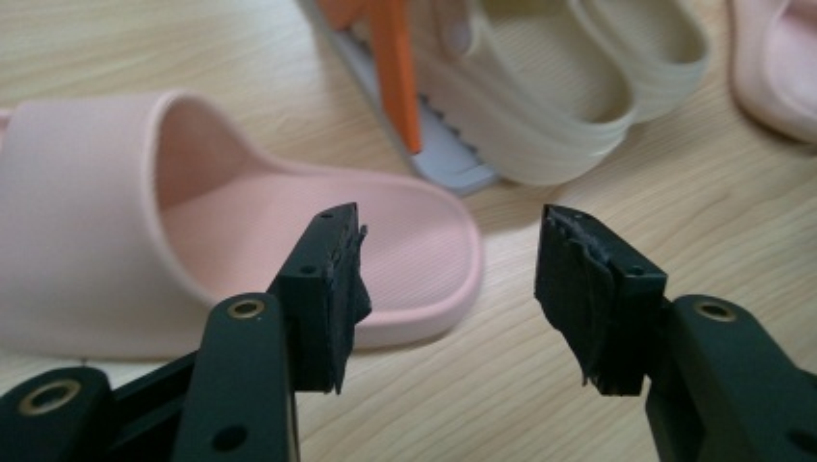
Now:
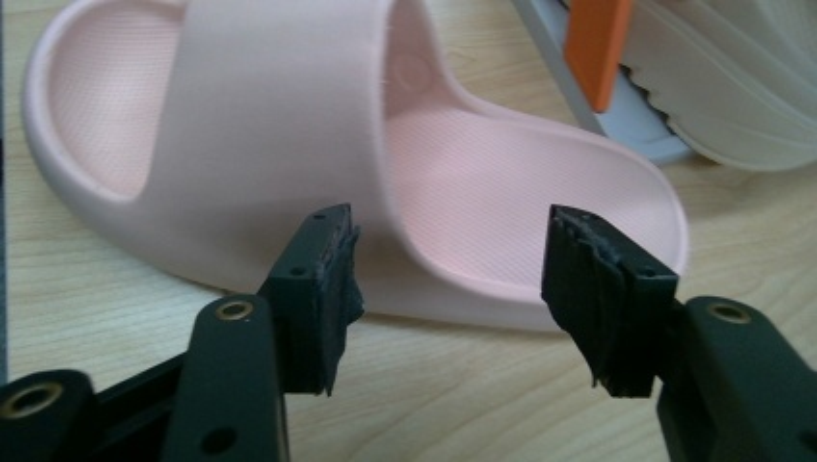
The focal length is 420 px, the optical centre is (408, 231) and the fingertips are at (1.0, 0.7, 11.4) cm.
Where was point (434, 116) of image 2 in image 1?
[254, 182]
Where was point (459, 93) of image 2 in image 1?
[272, 160]
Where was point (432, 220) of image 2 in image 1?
[251, 272]
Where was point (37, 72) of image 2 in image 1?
out of view
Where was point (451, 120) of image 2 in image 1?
[269, 183]
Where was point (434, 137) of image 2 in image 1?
[255, 200]
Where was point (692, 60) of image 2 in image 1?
[475, 104]
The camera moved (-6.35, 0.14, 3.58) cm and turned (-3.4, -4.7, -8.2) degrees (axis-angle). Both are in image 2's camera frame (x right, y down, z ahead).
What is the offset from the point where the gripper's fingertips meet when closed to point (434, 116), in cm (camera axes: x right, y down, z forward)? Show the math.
Same point in image 1: (254, 182)
Lens distortion: small
Corrected for the turn = (254, 182) rotated by (3.4, 4.7, 8.2) degrees = (301, 139)
Parallax in x = 301 - 434 = -133 px
Pixels from centre = 301 - 408 = -107 px
Depth = (focal length * move right - pixels from centre * move ahead) / parallax = (420 * (-6.35) - (-107) * 3.58) / (-133) = (-2667 - (-383.06)) / (-133) = -2283.94 / (-133) = 17.2 cm
Right of the camera = (x - centre x) * depth / focal length = (434 - 408) * 17.2 / 420 = 1.1 cm
Down from the camera = (y - centre y) * depth / focal length = (116 - 231) * 17.2 / 420 = -4.7 cm
From the fingertips = (right, down, depth) - fingertips = (1.1, -4.7, 17.2) - (1.0, 0.7, 11.4) = (0.1, -5.4, 5.8) cm
Between the fingers? no
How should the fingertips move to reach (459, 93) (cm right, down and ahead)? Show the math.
Same point in image 1: (272, 160)
Lens distortion: small
Corrected for the turn = (272, 160) rotated by (3.4, 4.7, 8.2) degrees = (321, 120)
Parallax in x = 321 - 459 = -138 px
Pixels from centre = 321 - 408 = -87 px
Depth = (focal length * move right - pixels from centre * move ahead) / parallax = (420 * (-6.35) - (-87) * 3.58) / (-138) = (-2667 - (-311.46)) / (-138) = -2355.54 / (-138) = 17.1 cm
Right of the camera = (x - centre x) * depth / focal length = (459 - 408) * 17.1 / 420 = 2.1 cm
Down from the camera = (y - centre y) * depth / focal length = (93 - 231) * 17.1 / 420 = -5.6 cm
From the fingertips = (right, down, depth) - fingertips = (2.1, -5.6, 17.1) - (1.0, 0.7, 11.4) = (1.1, -6.3, 5.7) cm
Between the fingers? no
